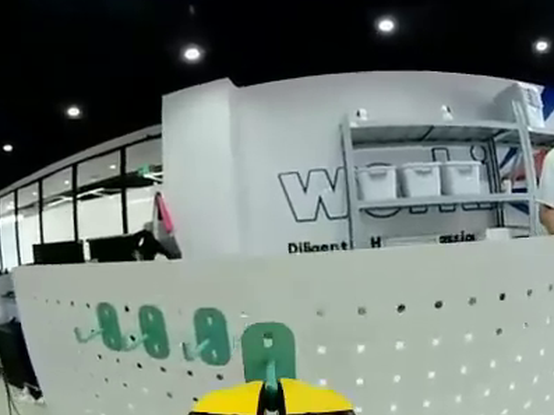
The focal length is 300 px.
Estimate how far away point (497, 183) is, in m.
2.141
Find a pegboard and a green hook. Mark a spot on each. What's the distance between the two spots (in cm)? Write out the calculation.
Pegboard: at (448, 345), depth ≈ 16.4 cm
Green hook: at (267, 352), depth ≈ 12.8 cm
Offset in the image plane ≈ 12.2 cm
Depth offset = 16.4 − 12.8 = 3.6 cm
Distance = √(offset in the image plane² + depth offset²) = √(12.2² + 3.6²) = 12.7 cm
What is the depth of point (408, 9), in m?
1.740
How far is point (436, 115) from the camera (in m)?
2.269
